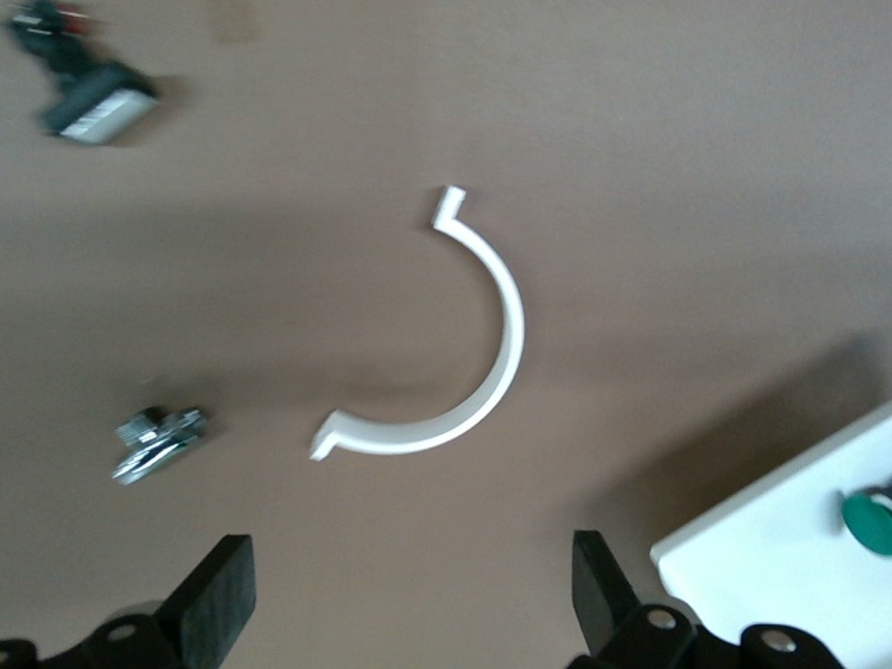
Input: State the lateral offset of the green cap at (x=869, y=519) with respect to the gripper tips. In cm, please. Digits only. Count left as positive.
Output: -28.1
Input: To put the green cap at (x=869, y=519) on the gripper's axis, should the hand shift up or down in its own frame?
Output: down
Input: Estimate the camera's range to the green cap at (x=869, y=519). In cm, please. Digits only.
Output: 34.7
